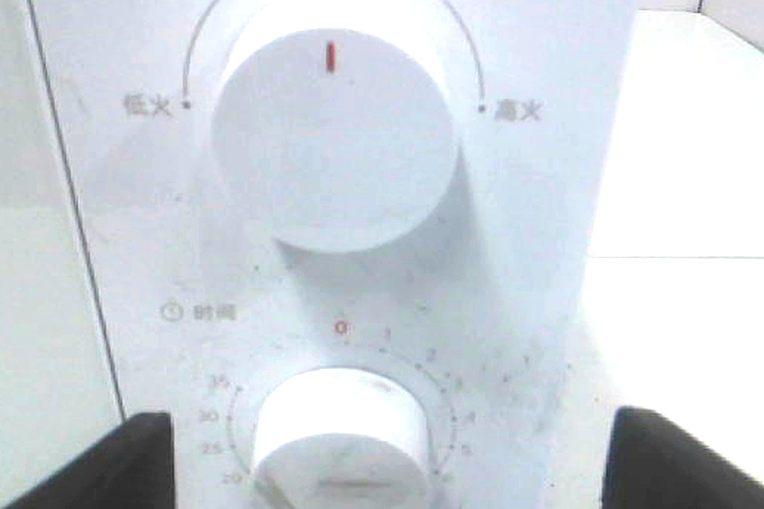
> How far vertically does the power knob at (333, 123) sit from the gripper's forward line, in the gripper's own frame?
up 54 mm
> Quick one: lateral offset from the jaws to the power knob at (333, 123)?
left 8 mm
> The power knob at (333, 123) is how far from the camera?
107 mm
